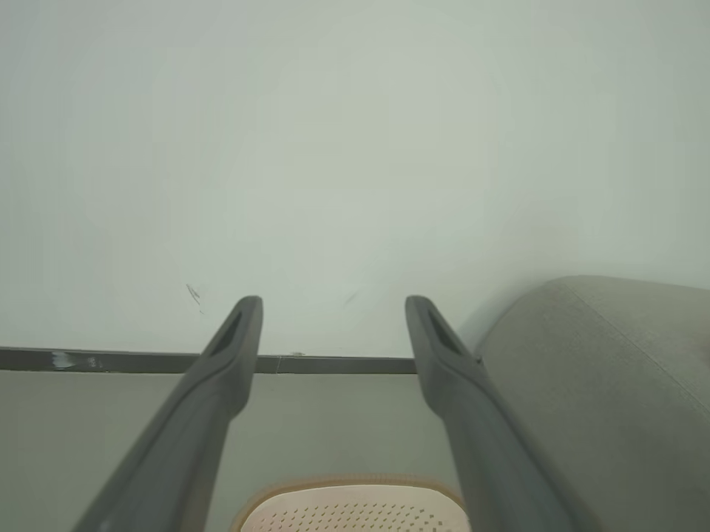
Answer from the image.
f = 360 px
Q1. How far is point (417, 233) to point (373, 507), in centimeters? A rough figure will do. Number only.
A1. 37

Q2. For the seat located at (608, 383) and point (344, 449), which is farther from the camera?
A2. point (344, 449)

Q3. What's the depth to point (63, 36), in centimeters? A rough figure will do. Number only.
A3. 33

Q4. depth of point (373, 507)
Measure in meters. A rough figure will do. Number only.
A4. 0.43

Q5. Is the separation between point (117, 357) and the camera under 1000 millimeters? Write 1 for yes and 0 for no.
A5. 1

